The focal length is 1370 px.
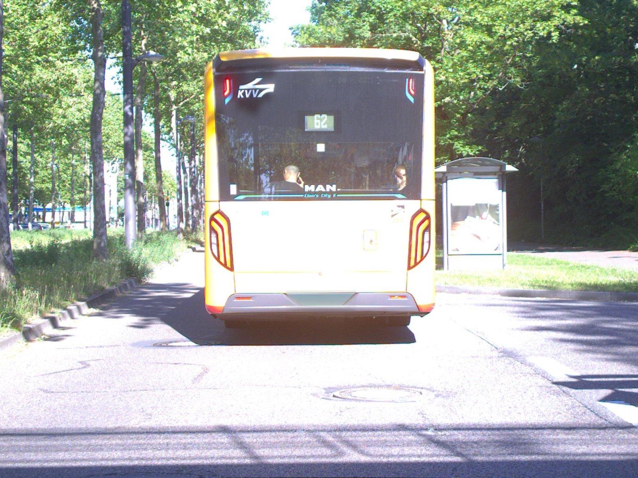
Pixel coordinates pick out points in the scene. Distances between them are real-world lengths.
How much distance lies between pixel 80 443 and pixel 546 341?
775 centimetres

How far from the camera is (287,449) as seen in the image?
8.88m

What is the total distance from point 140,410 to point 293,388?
1.72 m

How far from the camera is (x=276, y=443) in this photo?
904cm

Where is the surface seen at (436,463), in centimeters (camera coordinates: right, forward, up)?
(72, 833, -136)

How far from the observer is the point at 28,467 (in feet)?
27.2

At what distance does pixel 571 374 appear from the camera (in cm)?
1263

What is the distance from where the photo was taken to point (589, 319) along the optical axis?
18340mm

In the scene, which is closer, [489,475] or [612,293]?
[489,475]

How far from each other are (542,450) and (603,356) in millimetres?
5418

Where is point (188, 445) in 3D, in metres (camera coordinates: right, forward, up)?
(-0.85, 8.91, -1.34)

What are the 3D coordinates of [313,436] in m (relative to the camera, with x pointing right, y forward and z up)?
(-0.04, 9.28, -1.34)

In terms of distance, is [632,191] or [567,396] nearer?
[567,396]

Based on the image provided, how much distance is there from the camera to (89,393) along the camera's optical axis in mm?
11569

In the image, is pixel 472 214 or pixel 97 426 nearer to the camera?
pixel 97 426

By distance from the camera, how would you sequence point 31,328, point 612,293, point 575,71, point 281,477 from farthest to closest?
1. point 575,71
2. point 612,293
3. point 31,328
4. point 281,477

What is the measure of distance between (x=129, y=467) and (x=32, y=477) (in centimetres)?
59

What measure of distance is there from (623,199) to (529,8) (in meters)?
14.5

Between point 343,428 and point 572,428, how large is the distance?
5.37ft

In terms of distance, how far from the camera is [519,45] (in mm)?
41667

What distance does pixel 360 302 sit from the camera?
14349mm

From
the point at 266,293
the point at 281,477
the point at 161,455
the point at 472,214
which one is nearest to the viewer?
the point at 281,477

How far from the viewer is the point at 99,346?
15549 mm
